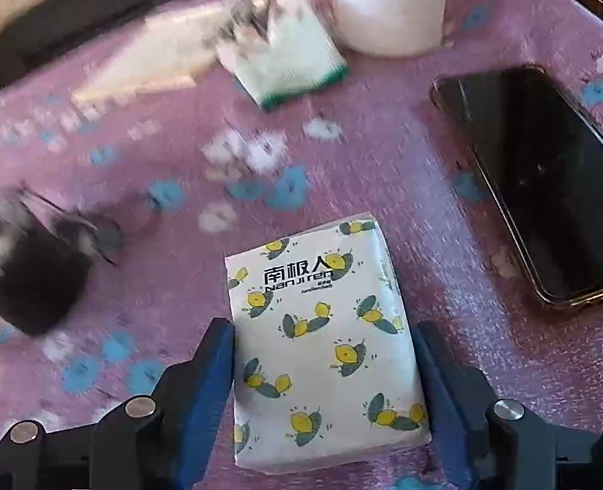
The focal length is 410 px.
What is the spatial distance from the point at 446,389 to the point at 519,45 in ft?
0.791

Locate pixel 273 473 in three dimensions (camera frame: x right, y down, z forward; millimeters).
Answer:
(-8, 64, 102)

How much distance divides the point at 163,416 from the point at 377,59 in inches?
10.08

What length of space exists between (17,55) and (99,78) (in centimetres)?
135.2

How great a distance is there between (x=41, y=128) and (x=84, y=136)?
121 mm

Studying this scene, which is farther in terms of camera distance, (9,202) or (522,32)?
(522,32)

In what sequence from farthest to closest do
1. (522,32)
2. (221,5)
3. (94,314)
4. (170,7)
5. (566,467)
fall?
1. (170,7)
2. (221,5)
3. (522,32)
4. (94,314)
5. (566,467)

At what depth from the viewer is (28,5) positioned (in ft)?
4.017

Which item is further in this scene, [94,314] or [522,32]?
[522,32]

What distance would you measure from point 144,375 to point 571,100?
0.257 m

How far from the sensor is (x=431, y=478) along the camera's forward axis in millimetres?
110

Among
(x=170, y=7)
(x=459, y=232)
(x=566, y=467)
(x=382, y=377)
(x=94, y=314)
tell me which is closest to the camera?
(x=566, y=467)

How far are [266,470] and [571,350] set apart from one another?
4.30 inches

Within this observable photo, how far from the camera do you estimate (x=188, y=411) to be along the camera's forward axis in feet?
0.262

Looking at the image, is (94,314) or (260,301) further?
(94,314)

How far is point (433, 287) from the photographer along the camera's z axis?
153 millimetres

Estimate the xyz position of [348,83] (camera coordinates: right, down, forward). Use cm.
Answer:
(2.9, -10.2, 24.5)

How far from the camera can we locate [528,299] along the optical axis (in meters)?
0.137

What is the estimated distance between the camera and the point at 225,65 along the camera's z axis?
1.023 feet

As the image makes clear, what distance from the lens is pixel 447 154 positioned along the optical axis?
0.195m

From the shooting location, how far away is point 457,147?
0.642ft

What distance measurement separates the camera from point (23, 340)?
0.194 m

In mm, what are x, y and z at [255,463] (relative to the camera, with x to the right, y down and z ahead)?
(-13, 58, 99)
